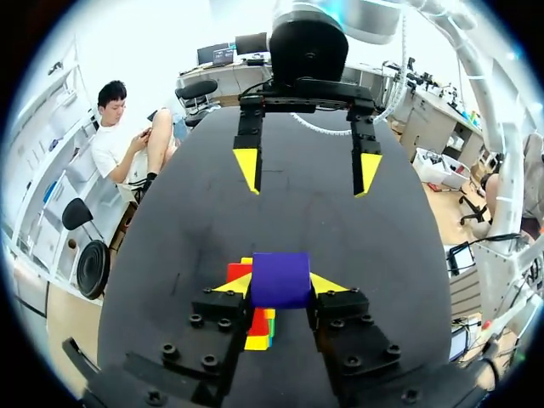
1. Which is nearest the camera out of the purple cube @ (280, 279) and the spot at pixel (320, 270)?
the purple cube @ (280, 279)
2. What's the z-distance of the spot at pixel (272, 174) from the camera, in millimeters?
371 millimeters
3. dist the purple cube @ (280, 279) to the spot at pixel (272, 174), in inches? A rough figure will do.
12 inches
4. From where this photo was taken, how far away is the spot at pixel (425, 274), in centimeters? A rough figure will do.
23 centimeters
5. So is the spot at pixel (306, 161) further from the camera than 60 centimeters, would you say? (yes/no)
no
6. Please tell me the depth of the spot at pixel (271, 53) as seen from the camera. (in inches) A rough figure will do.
4 inches
